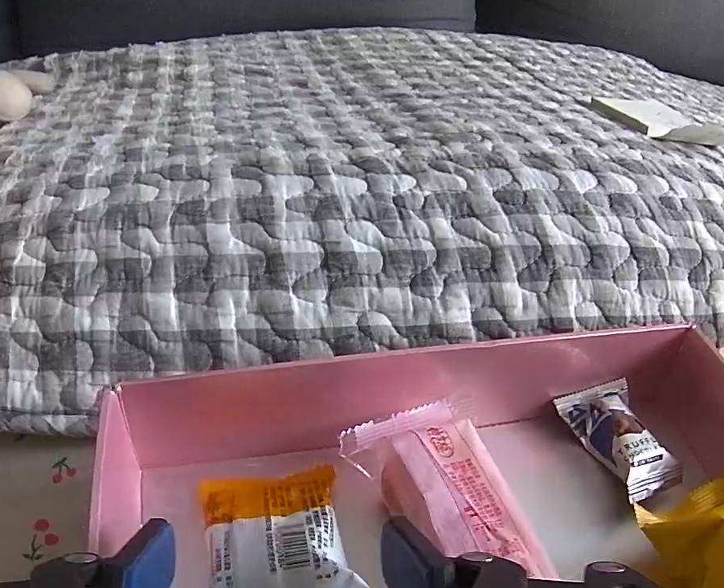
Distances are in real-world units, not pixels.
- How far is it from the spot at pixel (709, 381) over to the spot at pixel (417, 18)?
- The distance of the spot at pixel (709, 381) from the spot at pixel (417, 18) is about 57.3 centimetres.
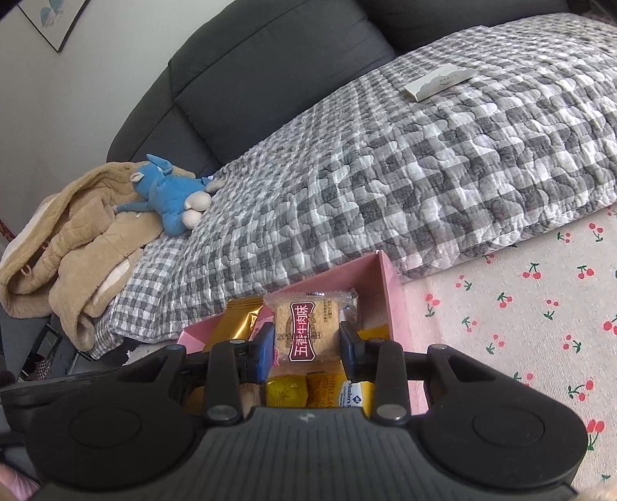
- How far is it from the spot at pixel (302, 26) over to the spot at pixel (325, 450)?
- The distance of the spot at pixel (302, 26) from the spot at pixel (325, 450) is about 76.0 centimetres.
